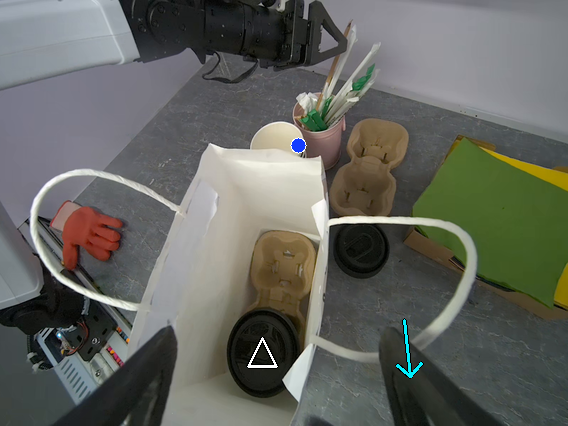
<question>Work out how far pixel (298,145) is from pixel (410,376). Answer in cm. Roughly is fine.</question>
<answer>35</answer>
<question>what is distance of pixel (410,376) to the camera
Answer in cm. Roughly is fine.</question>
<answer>7</answer>
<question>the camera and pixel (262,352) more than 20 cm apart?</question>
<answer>Yep</answer>
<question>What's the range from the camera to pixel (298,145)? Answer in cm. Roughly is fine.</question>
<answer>39</answer>
